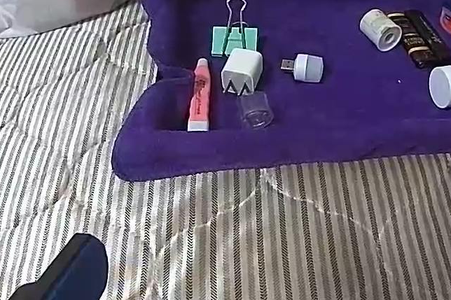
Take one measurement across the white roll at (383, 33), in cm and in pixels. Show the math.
Real size ≈ 4.3 cm
Edge pixels: (365, 13), (396, 46)
Size in the image = sqrt((396 - 365)^2 + (46 - 13)^2) = 45 px
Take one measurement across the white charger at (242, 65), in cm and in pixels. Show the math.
Real size ≈ 3.8 cm
Edge pixels: (236, 93), (246, 49)
Size in the image = sqrt((246 - 236)^2 + (93 - 49)^2) = 45 px
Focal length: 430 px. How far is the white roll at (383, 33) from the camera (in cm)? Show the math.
Distance = focal length * real size / size in the image = 430 * 4.3 / 45 = 41.1 cm
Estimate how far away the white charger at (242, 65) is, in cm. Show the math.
Distance = focal length * real size / size in the image = 430 * 3.8 / 45 = 36.3 cm
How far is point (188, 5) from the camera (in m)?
0.407
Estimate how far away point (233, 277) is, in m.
0.262
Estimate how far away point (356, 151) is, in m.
0.306
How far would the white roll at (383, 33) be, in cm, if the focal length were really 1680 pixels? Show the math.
Distance = focal length * real size / size in the image = 1680 * 4.3 / 45 = 160.5 cm
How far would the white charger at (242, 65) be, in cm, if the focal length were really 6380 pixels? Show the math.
Distance = focal length * real size / size in the image = 6380 * 3.8 / 45 = 538.8 cm
